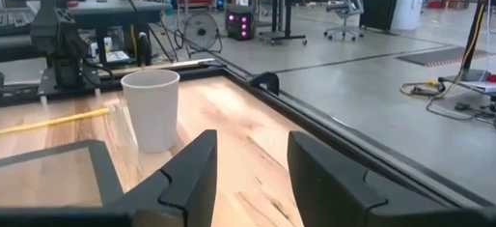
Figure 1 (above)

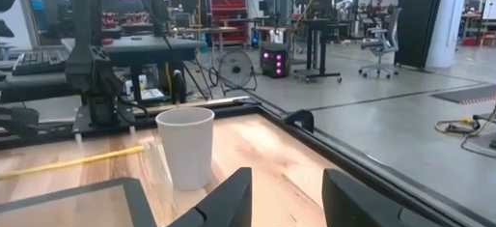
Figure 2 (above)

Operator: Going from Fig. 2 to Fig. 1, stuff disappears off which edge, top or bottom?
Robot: top
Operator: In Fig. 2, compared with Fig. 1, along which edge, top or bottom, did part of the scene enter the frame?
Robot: top
